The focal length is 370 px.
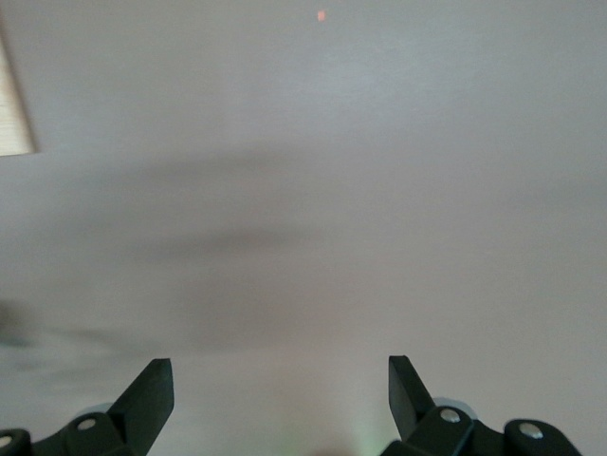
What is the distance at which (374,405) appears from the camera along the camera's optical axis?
25.34 inches

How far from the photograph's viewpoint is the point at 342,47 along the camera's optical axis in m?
0.476

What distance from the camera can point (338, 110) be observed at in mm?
500

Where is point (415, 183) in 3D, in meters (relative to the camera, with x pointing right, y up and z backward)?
(0.158, 0.066, -0.529)

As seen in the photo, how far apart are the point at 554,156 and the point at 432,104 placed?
19.4 centimetres

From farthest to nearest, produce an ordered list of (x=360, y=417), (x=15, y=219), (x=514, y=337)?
(x=360, y=417) > (x=514, y=337) > (x=15, y=219)

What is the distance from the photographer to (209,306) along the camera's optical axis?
586 millimetres

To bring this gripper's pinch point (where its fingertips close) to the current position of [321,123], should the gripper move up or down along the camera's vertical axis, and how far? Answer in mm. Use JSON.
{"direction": "up", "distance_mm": 205}

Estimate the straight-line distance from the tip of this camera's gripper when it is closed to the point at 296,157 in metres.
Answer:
0.389

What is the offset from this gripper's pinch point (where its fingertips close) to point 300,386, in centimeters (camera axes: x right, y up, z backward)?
(0.1, -21.0, -46.8)

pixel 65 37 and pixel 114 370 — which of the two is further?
pixel 114 370

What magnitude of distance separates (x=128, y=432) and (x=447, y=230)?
51.4 centimetres

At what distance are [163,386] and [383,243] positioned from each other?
451 millimetres

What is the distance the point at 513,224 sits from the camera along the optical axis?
54.6cm

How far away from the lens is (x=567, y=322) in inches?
23.40

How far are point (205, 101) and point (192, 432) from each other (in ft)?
1.876

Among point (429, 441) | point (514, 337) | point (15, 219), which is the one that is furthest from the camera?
point (514, 337)

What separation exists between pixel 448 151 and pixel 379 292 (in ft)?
0.766

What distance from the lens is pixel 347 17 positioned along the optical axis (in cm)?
46.6

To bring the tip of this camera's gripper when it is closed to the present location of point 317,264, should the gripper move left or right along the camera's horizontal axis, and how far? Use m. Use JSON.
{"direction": "right", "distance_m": 0.028}

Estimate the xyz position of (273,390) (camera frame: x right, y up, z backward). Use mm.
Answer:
(-56, -280, -634)

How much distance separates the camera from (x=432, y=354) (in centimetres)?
61.3

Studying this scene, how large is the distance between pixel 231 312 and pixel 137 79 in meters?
0.365

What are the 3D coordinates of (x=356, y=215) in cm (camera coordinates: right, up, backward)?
(7.4, 2.1, -54.3)

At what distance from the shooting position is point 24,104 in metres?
0.496

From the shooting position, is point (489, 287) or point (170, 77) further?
point (489, 287)
